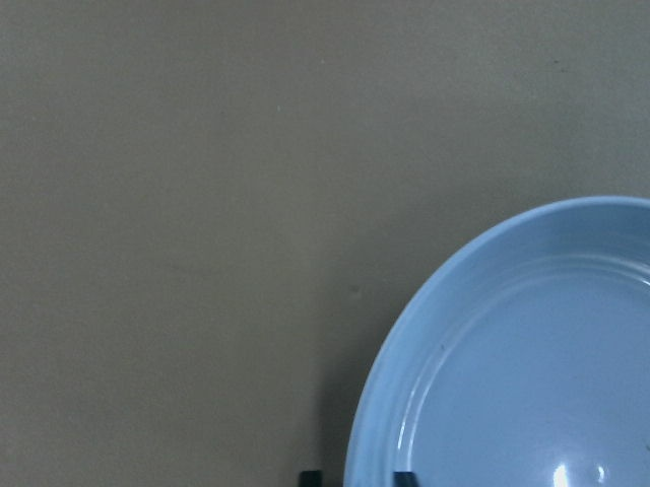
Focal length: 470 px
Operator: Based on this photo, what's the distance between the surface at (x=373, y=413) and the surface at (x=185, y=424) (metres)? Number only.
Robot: 0.063
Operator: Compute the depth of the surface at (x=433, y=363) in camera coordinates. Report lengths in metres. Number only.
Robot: 0.165
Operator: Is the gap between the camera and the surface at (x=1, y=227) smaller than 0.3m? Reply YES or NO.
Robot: YES.
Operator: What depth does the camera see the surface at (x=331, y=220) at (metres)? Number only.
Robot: 0.176
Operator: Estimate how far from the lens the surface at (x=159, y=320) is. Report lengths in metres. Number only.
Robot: 0.162
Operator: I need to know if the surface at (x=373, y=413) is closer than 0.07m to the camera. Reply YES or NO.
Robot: NO.
